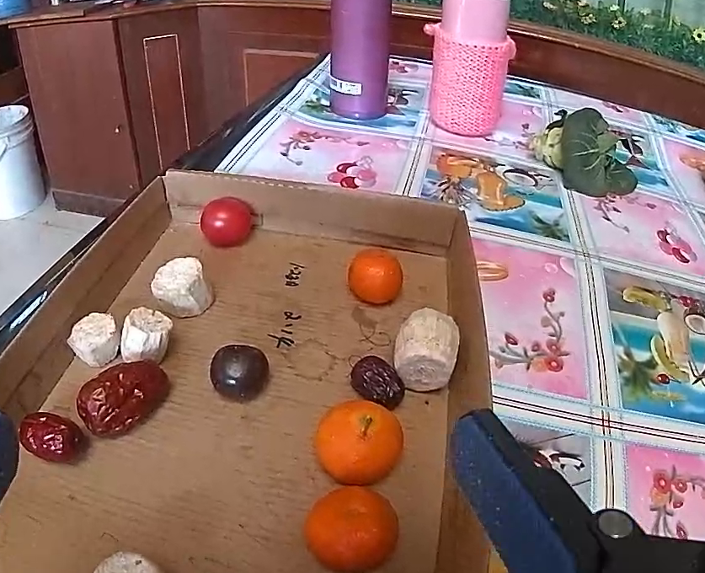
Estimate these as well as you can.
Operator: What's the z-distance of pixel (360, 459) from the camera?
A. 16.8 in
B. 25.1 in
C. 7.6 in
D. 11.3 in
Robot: C
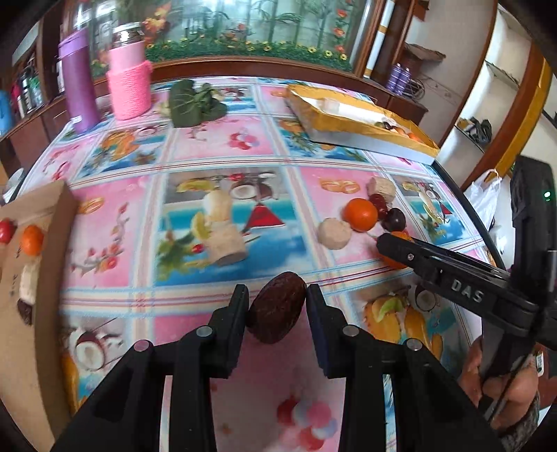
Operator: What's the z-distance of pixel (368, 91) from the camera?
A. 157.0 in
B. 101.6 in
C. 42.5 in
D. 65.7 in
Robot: C
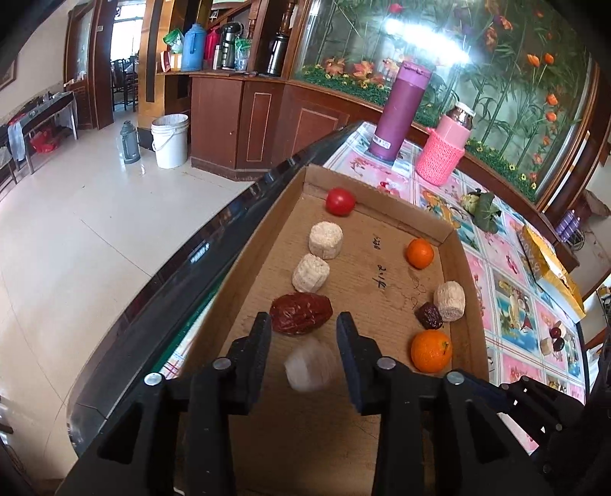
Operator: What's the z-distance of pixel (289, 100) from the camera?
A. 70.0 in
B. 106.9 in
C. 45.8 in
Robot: C
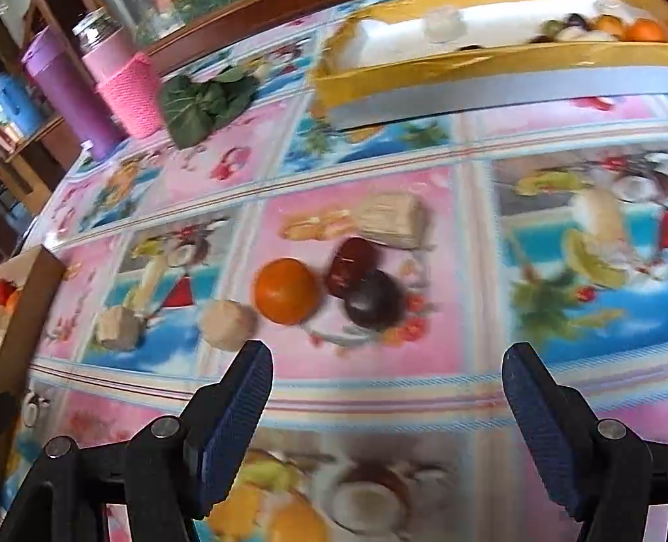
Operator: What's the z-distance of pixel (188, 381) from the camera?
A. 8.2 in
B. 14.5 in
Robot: A
